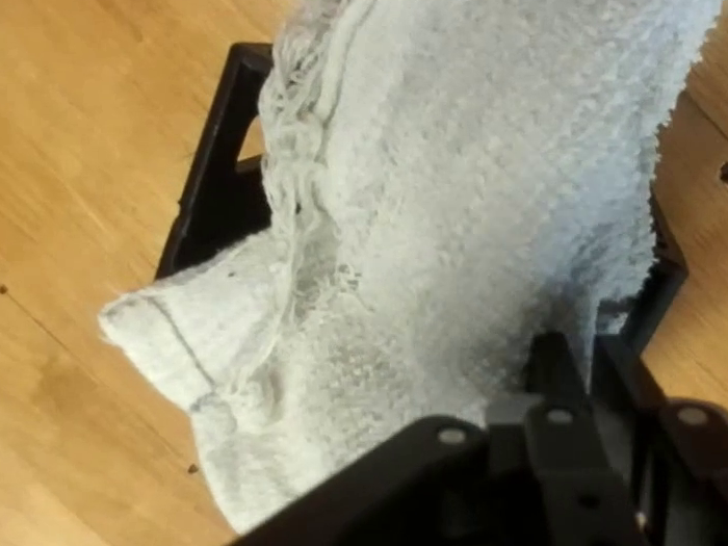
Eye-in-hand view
Query: Could you estimate how much farther the spot at x=80, y=431 is from the camera than the spot at x=520, y=209? Roughly is fine.
Result: 274 millimetres.
Query: Could you estimate how much farther the spot at x=83, y=519 is from the camera than the towel located at x=461, y=140? Roughly is fine.
Result: 289 millimetres.
Query: Could you estimate how much farther the spot at x=56, y=519 is from the camera than the spot at x=377, y=361? Roughly is fine.
Result: 277 millimetres.
Query: Could you estimate how much farther the spot at x=22, y=151 is from the camera than the spot at x=481, y=221? Roughly is fine.
Result: 232 millimetres.
Query: For the log: distance between the towel located at x=461, y=140 and the spot at x=56, y=519? Roughly is fine.
Result: 391 millimetres.
Query: How far is the spot at x=83, y=519 to the spot at x=520, y=209? Roughly is fine.
Result: 380 millimetres.
Query: How far is the spot at x=80, y=431 located from the spot at x=481, y=221? Roughly is fine.
Result: 338 millimetres.
Query: How far would I have to move to get from the spot at x=377, y=361 to the spot at x=22, y=151 in a straight line? Roughly is fine.
Result: 285 millimetres.
